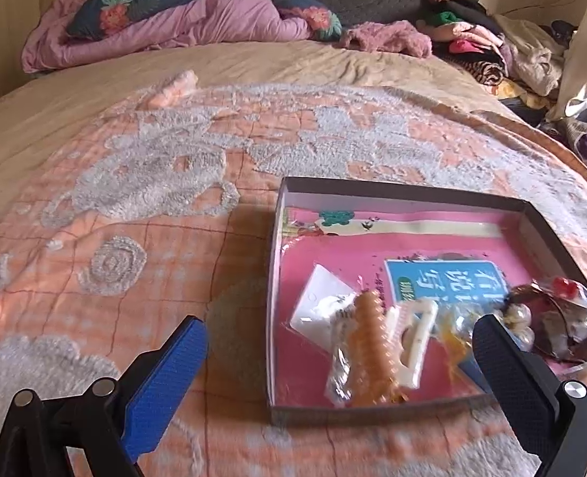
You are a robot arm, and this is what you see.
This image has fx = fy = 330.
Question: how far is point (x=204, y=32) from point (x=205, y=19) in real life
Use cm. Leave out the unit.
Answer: 5.5

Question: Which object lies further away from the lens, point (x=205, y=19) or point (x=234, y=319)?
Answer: point (x=205, y=19)

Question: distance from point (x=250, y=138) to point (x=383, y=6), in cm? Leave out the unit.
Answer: 170.0

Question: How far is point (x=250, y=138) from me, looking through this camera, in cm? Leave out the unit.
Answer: 46.1

